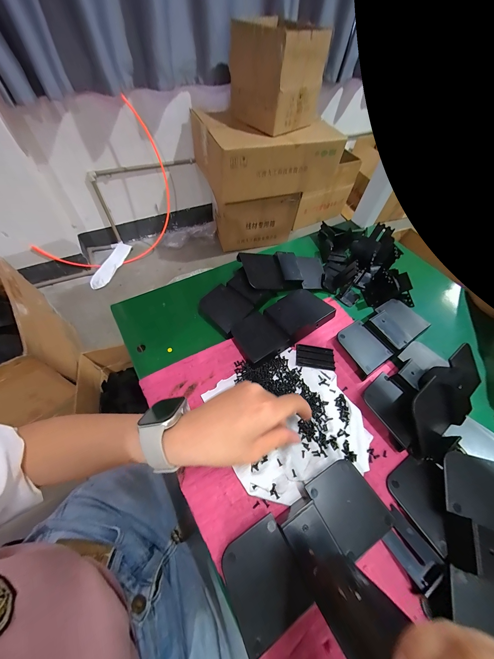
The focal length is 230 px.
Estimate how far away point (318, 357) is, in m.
0.338
